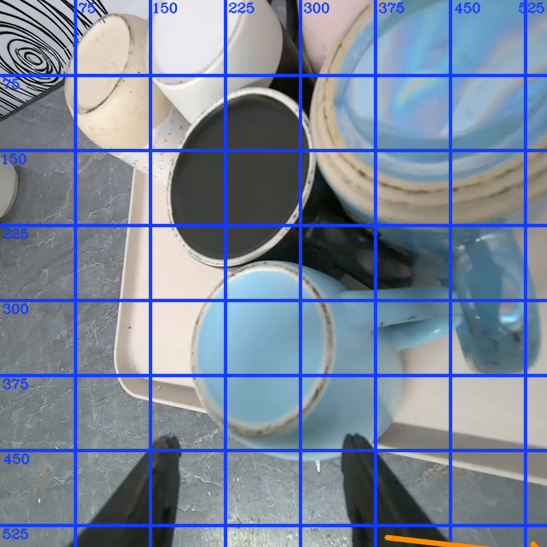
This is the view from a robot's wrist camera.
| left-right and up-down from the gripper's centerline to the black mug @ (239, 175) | left by 1 cm, up by 6 cm |
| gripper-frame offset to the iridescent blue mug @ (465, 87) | right by 6 cm, up by 9 cm, forward by 4 cm |
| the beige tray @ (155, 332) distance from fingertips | 20 cm |
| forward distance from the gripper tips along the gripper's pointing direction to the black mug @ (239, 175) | 8 cm |
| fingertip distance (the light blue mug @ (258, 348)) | 3 cm |
